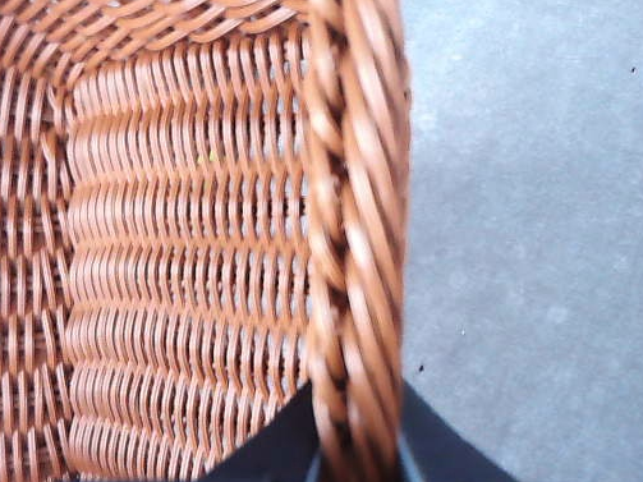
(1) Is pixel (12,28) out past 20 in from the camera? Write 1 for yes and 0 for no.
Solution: 0
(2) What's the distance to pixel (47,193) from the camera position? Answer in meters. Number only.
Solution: 0.254
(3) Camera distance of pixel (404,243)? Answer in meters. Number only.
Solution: 0.094
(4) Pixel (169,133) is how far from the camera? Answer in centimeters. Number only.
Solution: 22.5
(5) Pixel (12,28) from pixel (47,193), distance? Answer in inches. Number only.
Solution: 2.6
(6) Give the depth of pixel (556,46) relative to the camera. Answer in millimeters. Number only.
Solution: 397
